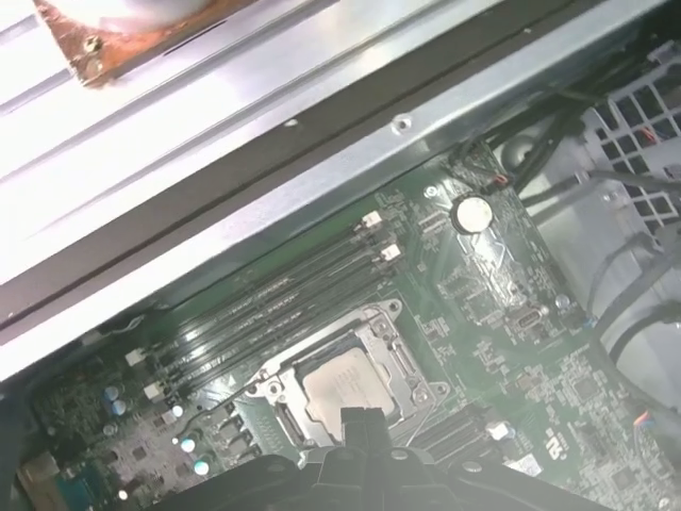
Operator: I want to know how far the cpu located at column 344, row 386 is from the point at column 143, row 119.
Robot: 20.5 cm.
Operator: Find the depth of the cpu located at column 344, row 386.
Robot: 23.5 cm.
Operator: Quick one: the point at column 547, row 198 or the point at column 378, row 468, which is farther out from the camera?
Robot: The point at column 547, row 198.
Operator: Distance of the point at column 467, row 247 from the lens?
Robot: 24.6 cm.
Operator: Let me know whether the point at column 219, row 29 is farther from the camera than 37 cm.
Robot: No.
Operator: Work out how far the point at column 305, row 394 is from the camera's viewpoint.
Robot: 23.6 cm.
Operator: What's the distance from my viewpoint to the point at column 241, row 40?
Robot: 26.6 cm.
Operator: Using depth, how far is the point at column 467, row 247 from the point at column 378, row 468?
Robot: 16.1 cm.
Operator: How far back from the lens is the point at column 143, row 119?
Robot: 26.4 cm.
